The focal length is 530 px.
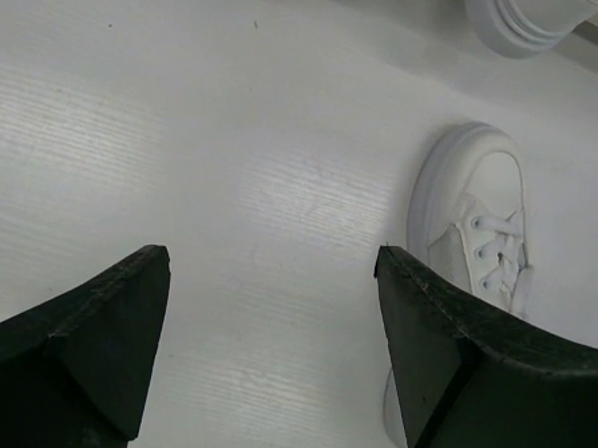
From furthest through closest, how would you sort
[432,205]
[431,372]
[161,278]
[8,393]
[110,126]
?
[432,205] → [110,126] → [161,278] → [431,372] → [8,393]

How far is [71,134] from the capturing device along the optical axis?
0.310m

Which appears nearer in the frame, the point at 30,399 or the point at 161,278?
the point at 30,399

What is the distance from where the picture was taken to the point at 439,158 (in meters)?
0.384

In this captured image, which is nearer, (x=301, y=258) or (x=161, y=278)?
(x=161, y=278)

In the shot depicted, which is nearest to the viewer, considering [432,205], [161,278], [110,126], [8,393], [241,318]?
[8,393]

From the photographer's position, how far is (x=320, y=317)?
1.203 ft

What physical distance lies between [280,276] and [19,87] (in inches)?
7.81

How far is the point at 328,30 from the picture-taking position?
0.362 m

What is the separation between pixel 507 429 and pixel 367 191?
31.6cm

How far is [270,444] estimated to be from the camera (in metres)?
0.358

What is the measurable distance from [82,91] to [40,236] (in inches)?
3.54

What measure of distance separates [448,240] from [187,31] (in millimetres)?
219

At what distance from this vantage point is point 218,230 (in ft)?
1.120

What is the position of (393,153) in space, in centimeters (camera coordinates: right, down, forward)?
(6.9, -5.2, 38.2)

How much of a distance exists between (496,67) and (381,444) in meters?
0.301

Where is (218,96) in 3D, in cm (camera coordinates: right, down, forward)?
(-5.3, -8.3, 33.9)

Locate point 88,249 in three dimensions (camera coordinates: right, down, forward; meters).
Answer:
(-0.127, 0.015, 0.315)

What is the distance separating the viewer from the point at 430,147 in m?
0.392

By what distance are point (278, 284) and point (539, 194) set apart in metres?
0.231

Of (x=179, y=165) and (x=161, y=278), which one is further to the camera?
(x=179, y=165)

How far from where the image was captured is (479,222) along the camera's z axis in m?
0.351

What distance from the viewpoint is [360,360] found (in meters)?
0.378
